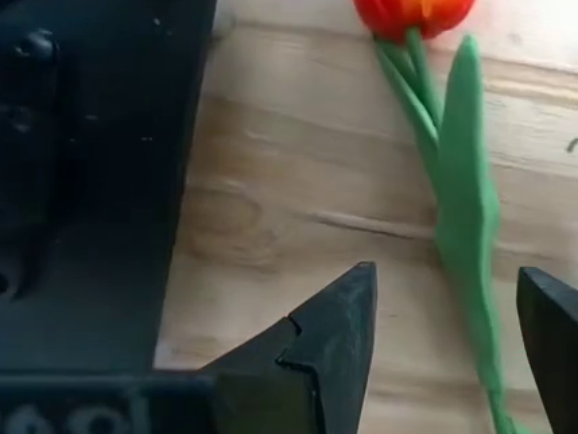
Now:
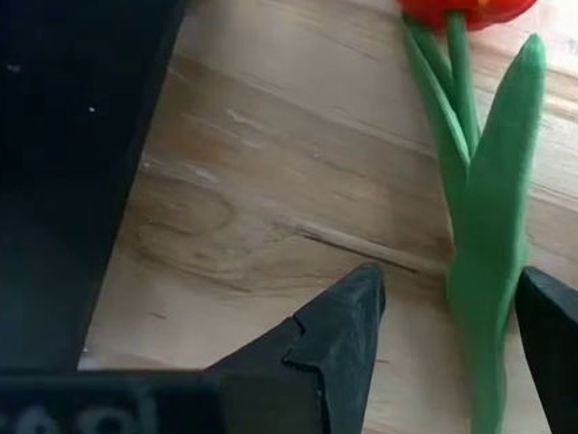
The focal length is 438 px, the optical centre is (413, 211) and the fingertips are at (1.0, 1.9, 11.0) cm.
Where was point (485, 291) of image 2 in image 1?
[468, 255]
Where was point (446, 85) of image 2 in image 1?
[414, 86]
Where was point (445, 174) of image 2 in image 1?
[424, 156]
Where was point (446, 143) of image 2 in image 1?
[420, 132]
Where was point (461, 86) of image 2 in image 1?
[425, 86]
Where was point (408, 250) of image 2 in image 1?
[404, 221]
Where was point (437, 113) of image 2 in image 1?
[410, 110]
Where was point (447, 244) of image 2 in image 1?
[433, 213]
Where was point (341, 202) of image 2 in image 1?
[344, 191]
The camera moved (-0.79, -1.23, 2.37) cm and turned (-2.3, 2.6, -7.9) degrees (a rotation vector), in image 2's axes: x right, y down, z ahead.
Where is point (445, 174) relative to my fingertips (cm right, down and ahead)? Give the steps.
In image 1: (424, 156)
Lens distortion: small
Corrected for the turn = (424, 156) rotated by (2.3, -2.6, 7.9) degrees = (413, 139)
Shift in y = 139 - 174 = -35 px
Pixels from centre = 139 - 211 = -72 px
Depth = (focal length * move down - pixels from centre * move ahead) / shift = (438 * (-1.23) - (-72) * 2.37) / (-35) = (-538.74 - (-170.64)) / (-35) = -368.1 / (-35) = 10.5 cm
Right of the camera = (x - centre x) * depth / focal length = (445 - 413) * 10.5 / 438 = 0.8 cm
Down from the camera = (y - centre y) * depth / focal length = (174 - 211) * 10.5 / 438 = -0.9 cm
From the fingertips = (right, down, depth) - fingertips = (0.8, -0.9, 10.5) - (1.0, 1.9, 11.0) = (-0.2, -2.8, -0.5) cm
Between the fingers? no
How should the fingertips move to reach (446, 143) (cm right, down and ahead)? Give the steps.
In image 1: (420, 132)
Lens distortion: small
Corrected for the turn = (420, 132) rotated by (2.3, -2.6, 7.9) degrees = (412, 114)
Shift in x = 412 - 446 = -34 px
Pixels from centre = 412 - 413 = -1 px
Depth = (focal length * move right - pixels from centre * move ahead) / shift = (438 * (-0.79) - (-1) * 2.37) / (-34) = (-346.02 - (-2.37)) / (-34) = -343.65 / (-34) = 10.1 cm
Right of the camera = (x - centre x) * depth / focal length = (446 - 413) * 10.1 / 438 = 0.8 cm
Down from the camera = (y - centre y) * depth / focal length = (143 - 211) * 10.1 / 438 = -1.6 cm
From the fingertips = (right, down, depth) - fingertips = (0.8, -1.6, 10.1) - (1.0, 1.9, 11.0) = (-0.2, -3.5, -0.9) cm
Between the fingers? no
